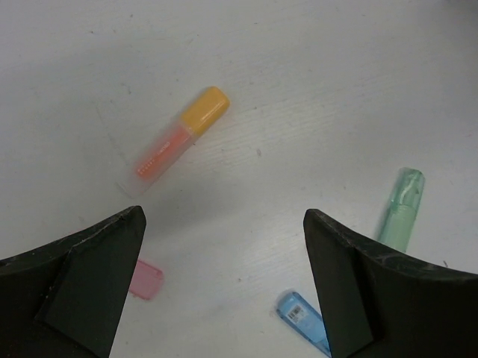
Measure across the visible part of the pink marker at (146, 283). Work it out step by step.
Actual size ≈ 3.0 cm
Endpoints: (141, 299), (152, 265)
Size in the image = sqrt((152 - 141)^2 + (299 - 265)^2) = 36 px
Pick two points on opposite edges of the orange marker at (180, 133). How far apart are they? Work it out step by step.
Actual size ≈ 12.2 cm
Endpoints: (124, 190), (222, 91)
Size in the image = sqrt((222 - 124)^2 + (190 - 91)^2) = 139 px
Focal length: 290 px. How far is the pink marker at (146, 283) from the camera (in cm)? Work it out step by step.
Depth = focal length * actual size / size in the image = 290 * 3.0 / 36 = 24.2 cm
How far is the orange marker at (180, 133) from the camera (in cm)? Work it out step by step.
Depth = focal length * actual size / size in the image = 290 * 12.2 / 139 = 25.5 cm
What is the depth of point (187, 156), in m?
0.27
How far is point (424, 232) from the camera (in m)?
0.29
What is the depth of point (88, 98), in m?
0.26
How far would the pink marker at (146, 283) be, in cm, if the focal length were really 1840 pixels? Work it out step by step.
Depth = focal length * actual size / size in the image = 1840 * 3.0 / 36 = 153.3 cm
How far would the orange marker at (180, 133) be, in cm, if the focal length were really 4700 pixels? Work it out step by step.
Depth = focal length * actual size / size in the image = 4700 * 12.2 / 139 = 412.5 cm
